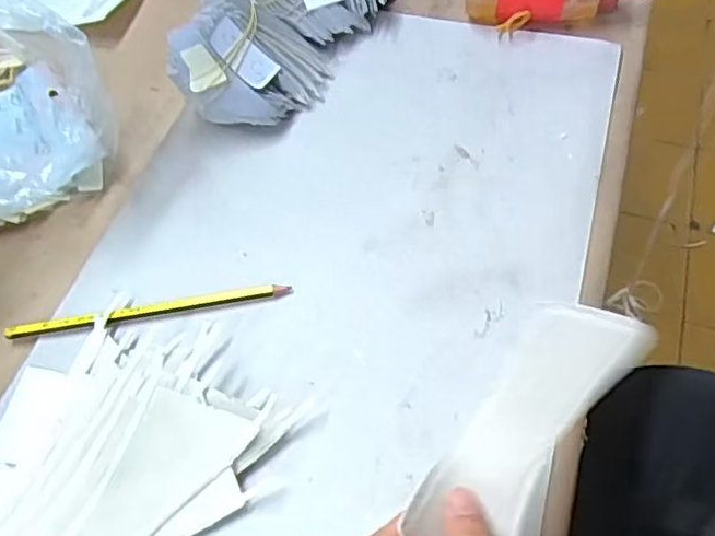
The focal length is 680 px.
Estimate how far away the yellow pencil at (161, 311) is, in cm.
40.8
